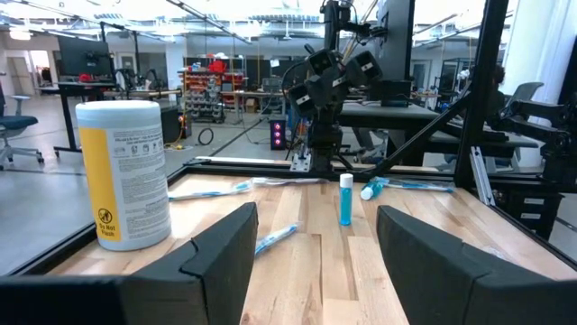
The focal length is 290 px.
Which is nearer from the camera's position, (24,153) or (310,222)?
(310,222)

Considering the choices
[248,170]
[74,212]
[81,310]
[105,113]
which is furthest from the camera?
[74,212]

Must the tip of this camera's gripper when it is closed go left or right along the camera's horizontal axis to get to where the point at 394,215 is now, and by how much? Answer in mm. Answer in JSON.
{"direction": "right", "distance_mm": 23}

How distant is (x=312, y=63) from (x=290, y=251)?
0.343 meters

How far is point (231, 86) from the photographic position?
4337 mm

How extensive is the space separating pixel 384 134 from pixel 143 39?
4.538m

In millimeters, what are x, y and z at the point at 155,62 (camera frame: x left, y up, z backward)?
(2017, 1522, -4317)

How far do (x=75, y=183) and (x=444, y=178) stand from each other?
279.9cm

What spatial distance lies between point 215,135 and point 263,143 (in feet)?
2.066

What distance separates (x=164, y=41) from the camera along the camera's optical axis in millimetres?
4236

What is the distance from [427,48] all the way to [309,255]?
4.273 meters

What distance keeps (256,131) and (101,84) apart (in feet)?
5.900

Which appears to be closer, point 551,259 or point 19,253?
point 551,259

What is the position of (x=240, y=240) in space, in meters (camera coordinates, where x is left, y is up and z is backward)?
(0.015, -0.021, -0.083)

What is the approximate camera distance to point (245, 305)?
0.280 metres

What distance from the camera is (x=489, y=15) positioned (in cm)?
49.4

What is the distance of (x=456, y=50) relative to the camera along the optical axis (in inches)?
149.91

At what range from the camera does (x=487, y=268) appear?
6.1 centimetres

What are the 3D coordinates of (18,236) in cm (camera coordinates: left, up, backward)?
(165.7, -43.0, -175.7)

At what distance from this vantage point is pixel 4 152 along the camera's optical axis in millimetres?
2730

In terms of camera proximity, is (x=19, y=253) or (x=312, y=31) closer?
(x=19, y=253)

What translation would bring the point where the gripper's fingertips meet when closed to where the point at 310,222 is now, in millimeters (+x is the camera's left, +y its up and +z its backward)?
(-17, -61, -302)

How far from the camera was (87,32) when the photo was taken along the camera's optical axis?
13.483 ft

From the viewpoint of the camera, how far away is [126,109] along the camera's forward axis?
317 millimetres

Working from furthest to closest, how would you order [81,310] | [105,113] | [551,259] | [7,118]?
[7,118] > [551,259] > [105,113] > [81,310]

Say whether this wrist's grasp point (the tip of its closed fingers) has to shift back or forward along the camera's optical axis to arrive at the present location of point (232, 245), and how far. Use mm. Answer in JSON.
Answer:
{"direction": "back", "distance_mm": 33}

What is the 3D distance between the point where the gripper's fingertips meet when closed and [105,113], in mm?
297
